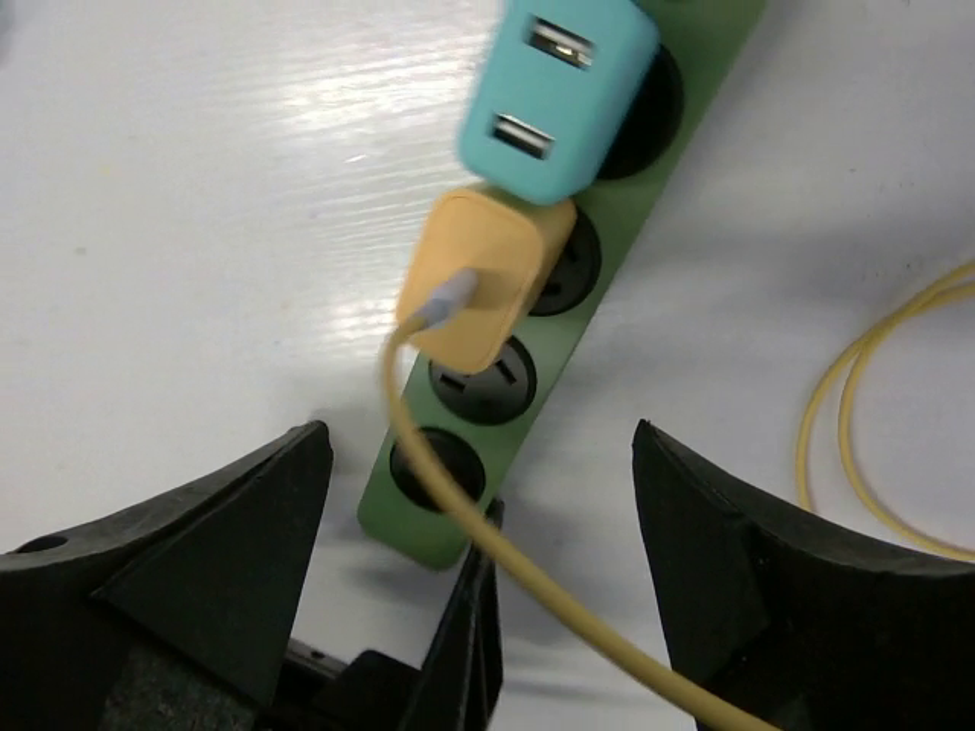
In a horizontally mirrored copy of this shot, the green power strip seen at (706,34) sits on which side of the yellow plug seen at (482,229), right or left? Left
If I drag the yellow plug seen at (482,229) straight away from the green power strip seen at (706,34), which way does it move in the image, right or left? Left
